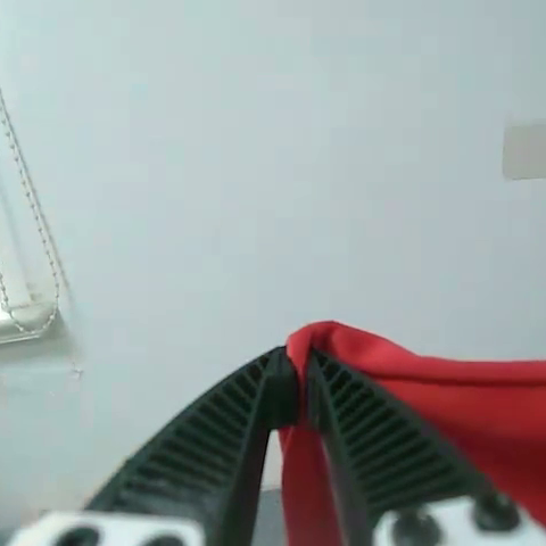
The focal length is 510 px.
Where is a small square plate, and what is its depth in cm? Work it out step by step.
Position in the image: (532, 150)
Edge pixels: (530, 122), (530, 179)
Size in the image = 179 − 122 = 57 px
Real size ≈ 6.0 cm
Distance = focal length × real size ÷ size in the image = 510 × 6.0 ÷ 57 = 53.7 cm
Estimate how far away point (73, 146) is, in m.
0.567
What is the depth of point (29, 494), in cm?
69.2
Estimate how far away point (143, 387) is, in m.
0.637
